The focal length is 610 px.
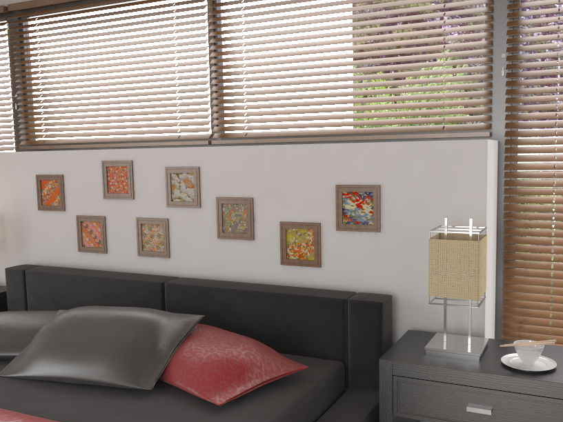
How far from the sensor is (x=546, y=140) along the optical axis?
252 centimetres

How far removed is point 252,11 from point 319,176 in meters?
1.03

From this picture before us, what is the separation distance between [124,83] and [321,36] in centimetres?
121

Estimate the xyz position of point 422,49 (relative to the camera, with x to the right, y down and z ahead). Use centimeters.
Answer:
(63, -72, 271)

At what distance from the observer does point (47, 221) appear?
3.46 m

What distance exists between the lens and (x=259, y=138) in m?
3.16

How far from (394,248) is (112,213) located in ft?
5.02

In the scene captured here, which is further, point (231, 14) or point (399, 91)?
point (231, 14)

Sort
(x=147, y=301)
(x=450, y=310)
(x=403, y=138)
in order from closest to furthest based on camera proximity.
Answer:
(x=450, y=310), (x=403, y=138), (x=147, y=301)

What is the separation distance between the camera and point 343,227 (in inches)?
104

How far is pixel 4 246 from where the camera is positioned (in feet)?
11.9

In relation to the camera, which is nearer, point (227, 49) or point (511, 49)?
point (511, 49)

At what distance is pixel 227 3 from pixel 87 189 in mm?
1220

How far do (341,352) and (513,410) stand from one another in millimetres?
744

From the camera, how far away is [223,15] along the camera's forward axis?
3222 millimetres

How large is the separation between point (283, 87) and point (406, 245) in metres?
1.08

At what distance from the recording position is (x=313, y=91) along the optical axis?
3033 millimetres

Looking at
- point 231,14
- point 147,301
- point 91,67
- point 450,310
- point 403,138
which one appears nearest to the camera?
point 450,310

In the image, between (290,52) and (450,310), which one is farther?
(290,52)

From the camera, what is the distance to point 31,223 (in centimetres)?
352

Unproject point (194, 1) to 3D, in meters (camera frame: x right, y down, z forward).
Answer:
(-0.46, -1.10, 3.23)

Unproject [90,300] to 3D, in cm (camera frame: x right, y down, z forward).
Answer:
(-97, 45, 312)

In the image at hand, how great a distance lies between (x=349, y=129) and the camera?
291cm
